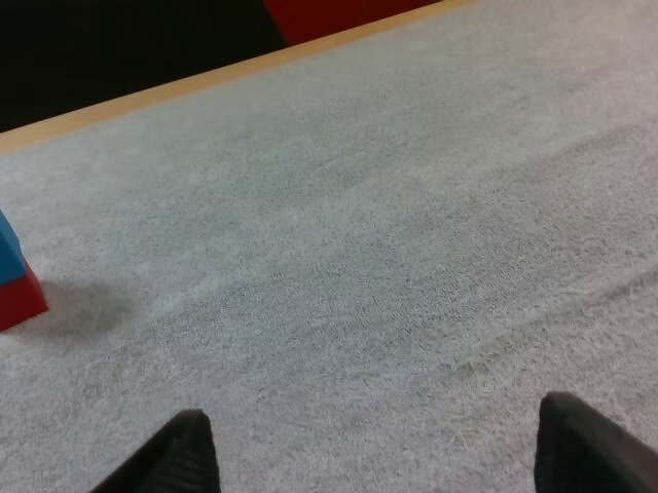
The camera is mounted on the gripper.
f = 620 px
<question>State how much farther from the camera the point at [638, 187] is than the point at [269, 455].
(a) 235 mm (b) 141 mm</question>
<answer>b</answer>
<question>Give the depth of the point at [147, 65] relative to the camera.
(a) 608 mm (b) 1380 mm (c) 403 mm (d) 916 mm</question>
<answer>d</answer>
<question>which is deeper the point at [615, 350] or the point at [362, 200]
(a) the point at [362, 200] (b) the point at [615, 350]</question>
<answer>a</answer>
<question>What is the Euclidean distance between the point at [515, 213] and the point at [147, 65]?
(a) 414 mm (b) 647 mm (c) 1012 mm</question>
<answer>b</answer>
